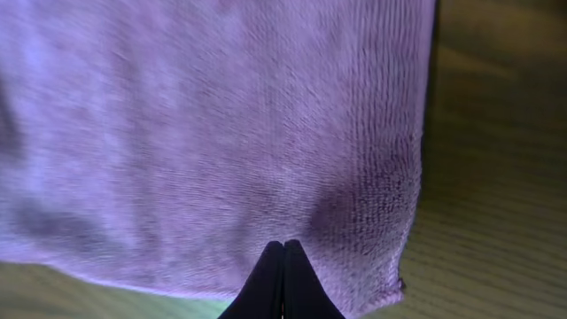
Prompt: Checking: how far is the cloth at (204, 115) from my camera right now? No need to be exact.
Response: 0.13 meters

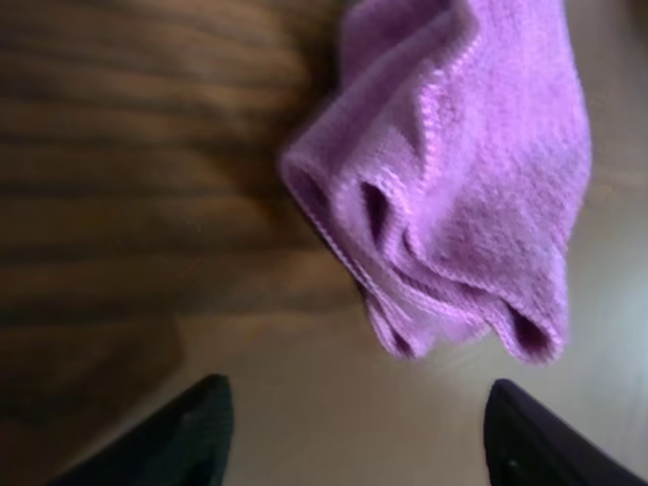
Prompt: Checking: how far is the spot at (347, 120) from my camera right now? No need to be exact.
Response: 0.12 meters

